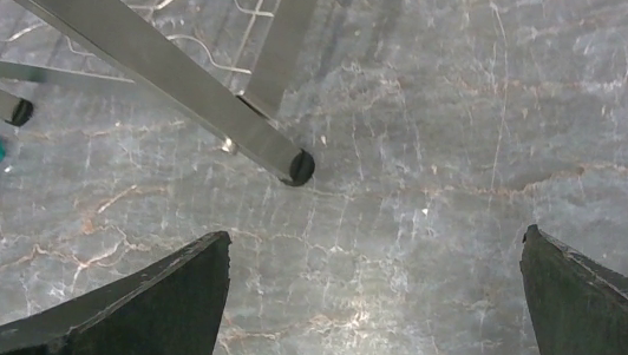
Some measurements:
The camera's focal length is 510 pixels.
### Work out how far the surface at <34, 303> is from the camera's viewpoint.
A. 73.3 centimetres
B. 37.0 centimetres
B

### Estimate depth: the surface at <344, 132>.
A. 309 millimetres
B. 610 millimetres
A

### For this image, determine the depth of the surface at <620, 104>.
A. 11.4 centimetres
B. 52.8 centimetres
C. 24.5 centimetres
C

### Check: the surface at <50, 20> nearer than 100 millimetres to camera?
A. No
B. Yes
A

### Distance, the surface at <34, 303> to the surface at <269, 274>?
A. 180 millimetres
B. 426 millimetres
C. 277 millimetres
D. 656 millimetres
A

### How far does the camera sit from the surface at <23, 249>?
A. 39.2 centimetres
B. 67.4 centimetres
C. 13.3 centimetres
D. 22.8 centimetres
A

